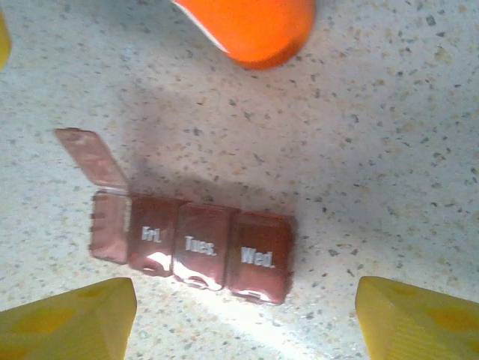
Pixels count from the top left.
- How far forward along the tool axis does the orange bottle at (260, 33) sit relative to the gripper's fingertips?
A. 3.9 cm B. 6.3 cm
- B
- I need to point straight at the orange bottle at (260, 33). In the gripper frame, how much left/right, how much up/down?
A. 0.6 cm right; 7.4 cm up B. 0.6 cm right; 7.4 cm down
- A
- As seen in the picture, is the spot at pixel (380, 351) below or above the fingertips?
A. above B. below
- B
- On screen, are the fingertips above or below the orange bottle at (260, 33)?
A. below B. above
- A
